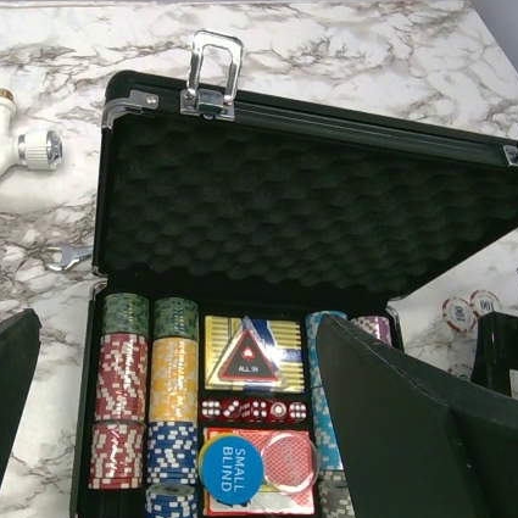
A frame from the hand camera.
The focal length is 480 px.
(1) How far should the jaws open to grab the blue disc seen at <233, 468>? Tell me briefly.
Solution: Roughly 5.0 centimeters.
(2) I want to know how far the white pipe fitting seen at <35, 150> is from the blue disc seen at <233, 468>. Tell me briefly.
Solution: About 33.5 centimeters, straight-line.
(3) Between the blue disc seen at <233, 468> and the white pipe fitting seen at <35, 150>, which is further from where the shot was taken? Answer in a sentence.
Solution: The white pipe fitting is the farther one.
